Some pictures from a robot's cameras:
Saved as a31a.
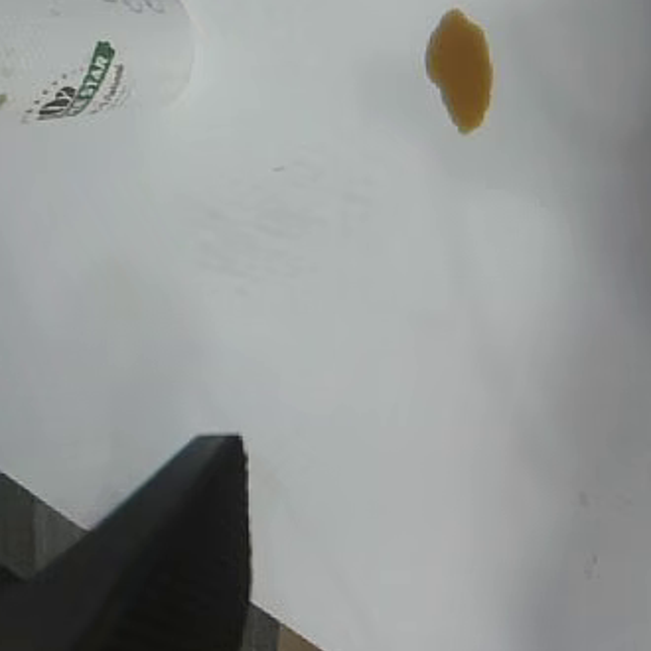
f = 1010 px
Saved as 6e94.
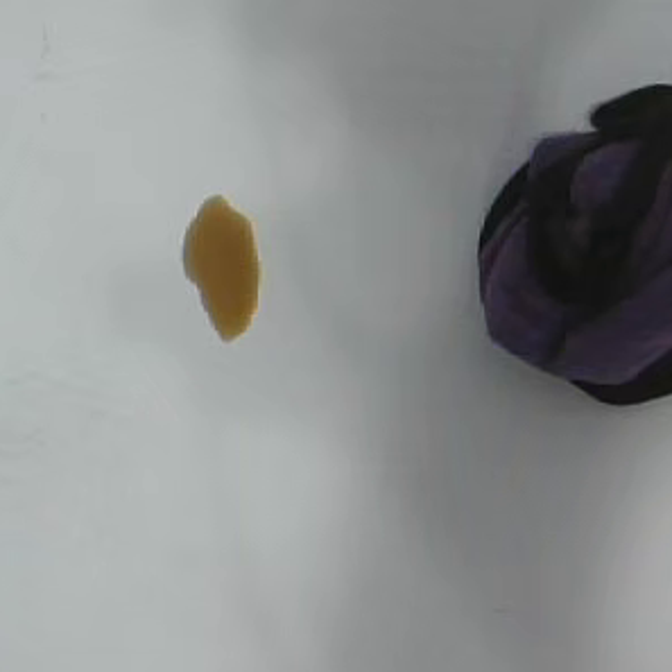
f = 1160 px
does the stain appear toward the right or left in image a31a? right
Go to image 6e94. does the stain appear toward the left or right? left
